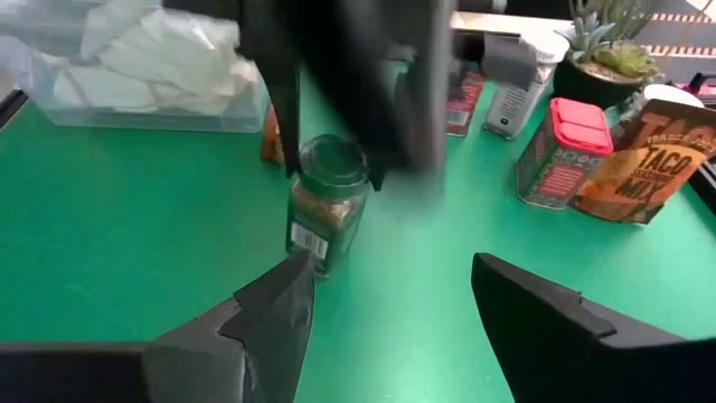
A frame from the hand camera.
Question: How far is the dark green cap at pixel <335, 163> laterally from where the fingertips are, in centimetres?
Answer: left 2.7

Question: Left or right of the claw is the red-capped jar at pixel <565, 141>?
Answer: right

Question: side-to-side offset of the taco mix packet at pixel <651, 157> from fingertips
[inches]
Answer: right 8.9

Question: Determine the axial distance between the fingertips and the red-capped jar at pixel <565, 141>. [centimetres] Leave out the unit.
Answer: 20.5

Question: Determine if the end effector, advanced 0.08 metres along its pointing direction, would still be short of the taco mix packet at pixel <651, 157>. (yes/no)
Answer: yes

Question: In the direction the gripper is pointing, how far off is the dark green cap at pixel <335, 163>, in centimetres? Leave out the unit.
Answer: 12.1

